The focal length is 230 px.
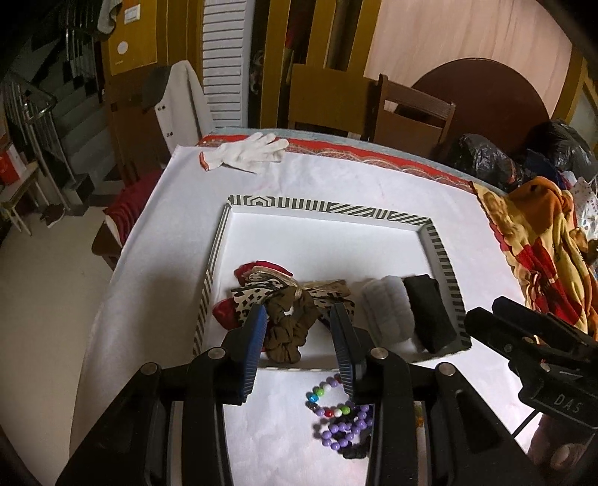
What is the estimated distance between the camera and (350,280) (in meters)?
0.30

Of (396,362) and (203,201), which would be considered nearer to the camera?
(396,362)

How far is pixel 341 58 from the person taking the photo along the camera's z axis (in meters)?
0.73

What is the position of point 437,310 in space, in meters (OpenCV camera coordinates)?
(0.177, 0.077, 0.251)

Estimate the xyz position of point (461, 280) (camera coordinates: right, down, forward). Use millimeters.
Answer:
(280, 51, 327)

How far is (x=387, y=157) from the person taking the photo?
1.739 ft

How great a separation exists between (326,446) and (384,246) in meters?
0.29

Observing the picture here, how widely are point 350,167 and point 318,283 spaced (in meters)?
0.31

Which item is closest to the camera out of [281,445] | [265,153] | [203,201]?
[281,445]

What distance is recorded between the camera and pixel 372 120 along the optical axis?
2.662 ft

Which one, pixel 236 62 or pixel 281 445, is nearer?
pixel 281 445

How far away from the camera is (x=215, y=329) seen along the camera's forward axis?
235mm

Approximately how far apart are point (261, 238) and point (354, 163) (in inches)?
11.77

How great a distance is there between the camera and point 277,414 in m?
0.19

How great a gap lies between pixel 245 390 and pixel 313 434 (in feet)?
0.61

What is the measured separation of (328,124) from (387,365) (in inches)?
39.96

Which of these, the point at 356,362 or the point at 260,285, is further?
the point at 260,285

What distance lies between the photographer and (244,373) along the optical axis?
0.234 feet

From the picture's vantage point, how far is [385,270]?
315mm

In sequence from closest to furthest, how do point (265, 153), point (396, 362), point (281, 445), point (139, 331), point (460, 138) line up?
point (396, 362), point (281, 445), point (139, 331), point (265, 153), point (460, 138)

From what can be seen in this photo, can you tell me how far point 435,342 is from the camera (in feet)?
0.75

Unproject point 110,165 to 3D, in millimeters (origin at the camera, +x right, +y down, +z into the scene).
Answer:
(-1813, -823, 1527)

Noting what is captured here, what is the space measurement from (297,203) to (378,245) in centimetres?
13.9
